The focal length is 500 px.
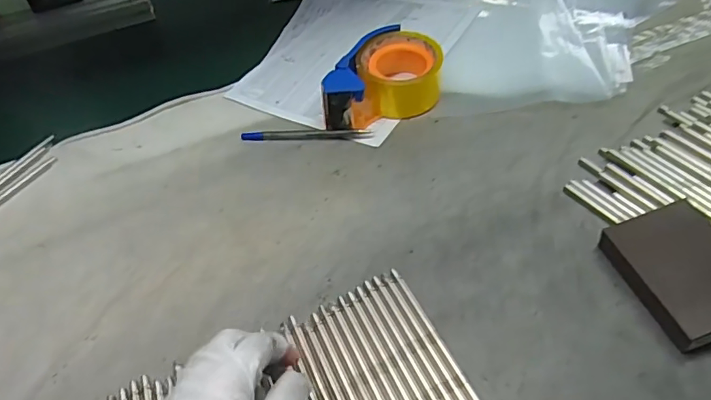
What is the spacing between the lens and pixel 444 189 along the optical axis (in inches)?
18.02

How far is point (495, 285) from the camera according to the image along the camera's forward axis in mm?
385

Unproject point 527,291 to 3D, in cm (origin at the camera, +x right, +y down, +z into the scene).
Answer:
(13.1, 7.0, 37.7)

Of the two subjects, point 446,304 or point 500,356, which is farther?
point 446,304

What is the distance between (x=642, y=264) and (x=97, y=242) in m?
0.448

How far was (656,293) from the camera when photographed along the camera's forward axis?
34.1 cm

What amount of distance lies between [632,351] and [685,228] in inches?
3.87

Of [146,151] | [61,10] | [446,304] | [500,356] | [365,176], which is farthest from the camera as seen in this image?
[61,10]

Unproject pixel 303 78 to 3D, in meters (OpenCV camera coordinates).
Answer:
(-0.063, -0.149, 0.604)

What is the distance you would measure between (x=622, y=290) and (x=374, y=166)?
0.239m

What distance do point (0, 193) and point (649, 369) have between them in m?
0.604

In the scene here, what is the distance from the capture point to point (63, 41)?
750 millimetres

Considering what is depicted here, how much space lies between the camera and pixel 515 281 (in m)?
0.385

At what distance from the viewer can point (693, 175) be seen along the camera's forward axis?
0.429m

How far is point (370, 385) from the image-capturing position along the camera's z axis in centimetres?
33.2

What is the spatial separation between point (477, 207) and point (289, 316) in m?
0.188

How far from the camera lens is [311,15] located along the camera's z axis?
0.724 meters

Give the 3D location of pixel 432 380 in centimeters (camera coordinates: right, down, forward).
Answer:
(5.2, 12.0, 33.0)

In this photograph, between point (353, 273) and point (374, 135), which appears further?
point (374, 135)

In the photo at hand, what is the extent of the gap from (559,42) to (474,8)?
13.4 centimetres

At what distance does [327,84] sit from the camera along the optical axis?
0.496 metres

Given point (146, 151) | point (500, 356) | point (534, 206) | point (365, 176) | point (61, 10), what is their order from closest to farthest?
point (500, 356), point (534, 206), point (365, 176), point (146, 151), point (61, 10)

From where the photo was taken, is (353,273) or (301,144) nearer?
(353,273)
